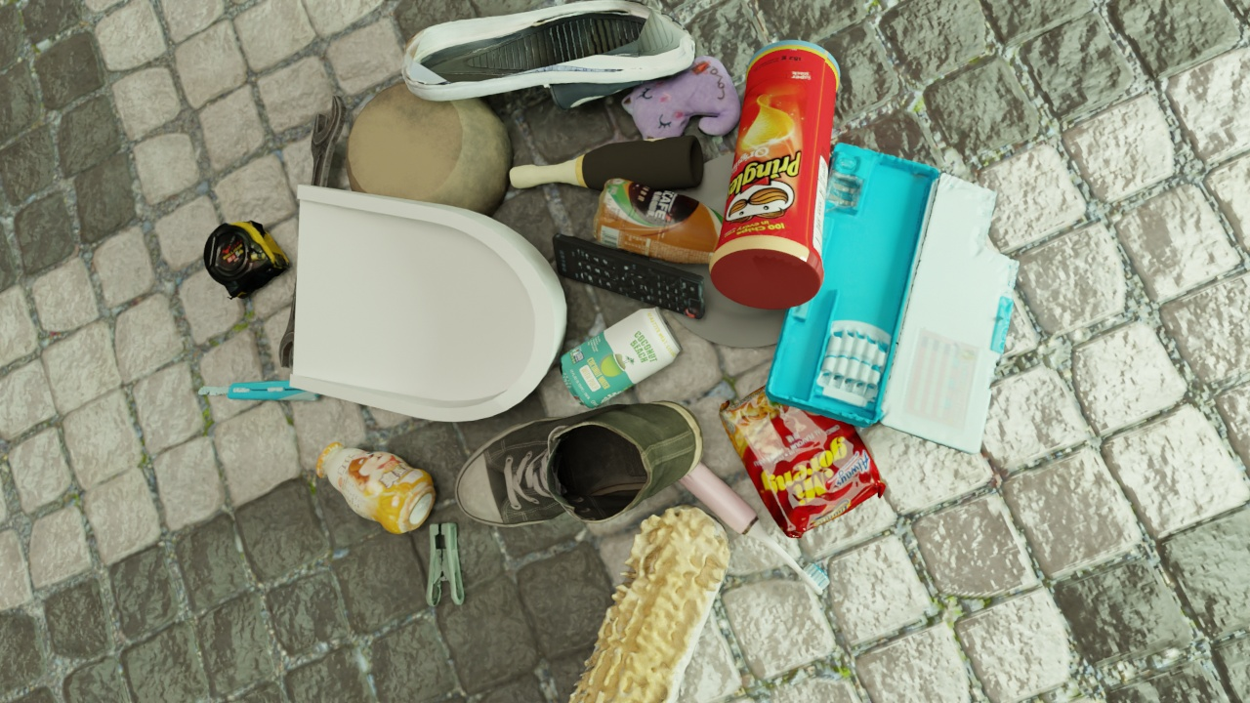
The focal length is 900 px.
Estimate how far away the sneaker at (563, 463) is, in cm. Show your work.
Opposite edges: (455, 494), (702, 443)
True size parallel to the image plane: about 21.0 cm
Size in the image = sqrt((702 - 455)^2 + (494 - 443)^2) = 252 px
Depth = focal length * true size / size in the image = 900 * 21.0 / 252 = 75.0 cm
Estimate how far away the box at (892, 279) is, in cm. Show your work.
Opposite edges: (929, 165), (860, 427)
True size parallel to the image plane: about 22.3 cm
Size in the image = sqrt((929 - 860)^2 + (427 - 165)^2) = 271 px
Depth = focal length * true size / size in the image = 900 * 22.3 / 271 = 74.1 cm
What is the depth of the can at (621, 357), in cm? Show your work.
Opposite edges: (566, 388), (669, 328)
True size parallel to the image plane: about 10.4 cm
Size in the image = sqrt((669 - 566)^2 + (388 - 328)^2) = 119 px
Depth = focal length * true size / size in the image = 900 * 10.4 / 119 = 78.7 cm
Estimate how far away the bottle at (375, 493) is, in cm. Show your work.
Opposite edges: (320, 454), (429, 513)
True size parallel to the image plane: about 11.5 cm
Size in the image = sqrt((429 - 320)^2 + (513 - 454)^2) = 124 px
Depth = focal length * true size / size in the image = 900 * 11.5 / 124 = 83.5 cm
